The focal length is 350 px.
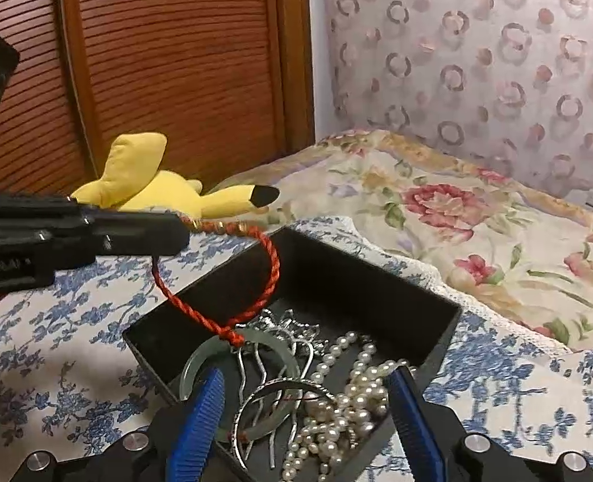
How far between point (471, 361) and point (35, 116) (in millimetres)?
935

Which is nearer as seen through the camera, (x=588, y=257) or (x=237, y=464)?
(x=237, y=464)

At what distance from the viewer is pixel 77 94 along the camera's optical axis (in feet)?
2.177

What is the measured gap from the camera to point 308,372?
0.646ft

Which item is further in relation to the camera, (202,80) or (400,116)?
(400,116)

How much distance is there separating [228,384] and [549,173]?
6.448 feet

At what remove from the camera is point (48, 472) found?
0.051 metres

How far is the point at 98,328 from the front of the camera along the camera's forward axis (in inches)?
9.76

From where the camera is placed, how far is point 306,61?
6.332ft

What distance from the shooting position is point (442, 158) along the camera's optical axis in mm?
1203

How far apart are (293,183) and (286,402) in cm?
86.5

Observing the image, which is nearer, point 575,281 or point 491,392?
point 491,392

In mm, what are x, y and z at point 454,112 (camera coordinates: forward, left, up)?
(1710, -857, 737)

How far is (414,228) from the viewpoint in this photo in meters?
0.840

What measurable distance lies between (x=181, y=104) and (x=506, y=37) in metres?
1.571

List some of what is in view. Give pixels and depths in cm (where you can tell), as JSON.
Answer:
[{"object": "pearl strand", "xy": [345, 415]}, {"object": "black box", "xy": [445, 319]}, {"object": "silver bangle", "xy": [277, 418]}, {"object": "silver hair comb", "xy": [287, 323], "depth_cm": 21.7}, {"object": "yellow plush toy", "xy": [161, 188], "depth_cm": 64.2}, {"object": "blue floral spread", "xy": [564, 444], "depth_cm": 13.2}]

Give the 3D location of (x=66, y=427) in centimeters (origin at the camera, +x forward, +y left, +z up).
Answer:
(17.0, 15.5, -11.7)

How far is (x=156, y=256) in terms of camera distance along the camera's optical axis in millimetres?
151
